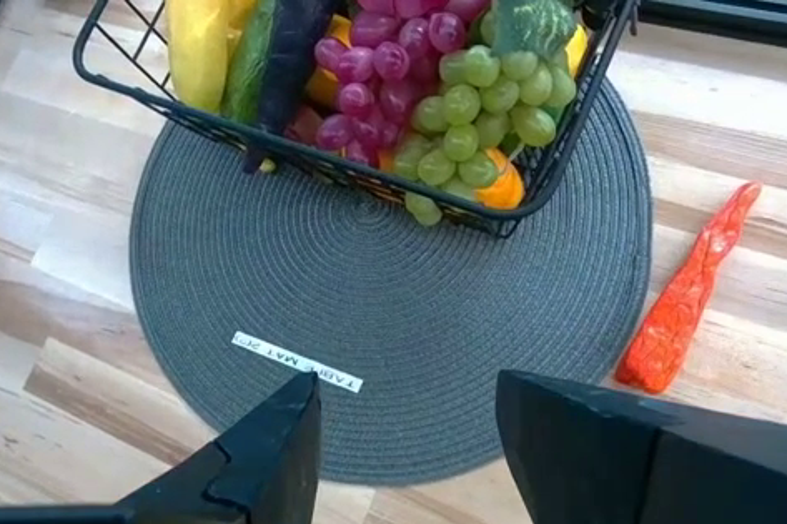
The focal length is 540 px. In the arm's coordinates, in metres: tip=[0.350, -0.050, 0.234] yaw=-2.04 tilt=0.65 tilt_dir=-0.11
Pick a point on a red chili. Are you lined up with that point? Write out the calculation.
Red chili: at (686, 291)
Going straight down, the gripper lands at: (479, 419)
Offset right in the picture ≈ 0.122 m
Offset up in the picture ≈ 0.072 m
Picture right, in the arm's axes = (cos(yaw), sin(yaw)) = (cos(-2.04), sin(-2.04)) = (-0.452, -0.892)
Picture up, in the arm's axes = (-sin(yaw), cos(yaw)) = (0.892, -0.452)
Move = offset right × picture right + offset up × picture up = 0.122 × (-0.452, -0.892) + 0.072 × (0.892, -0.452) = (0.009, -0.141) m
Goal = tip + move = (0.350, -0.050) + (0.009, -0.141) = (0.359, -0.191) m
Distance to move = √(0.009² + (-0.141)²) = 0.141 m
Lined up (within 0.02 m)? 0.141 ≥ 0.02, so no
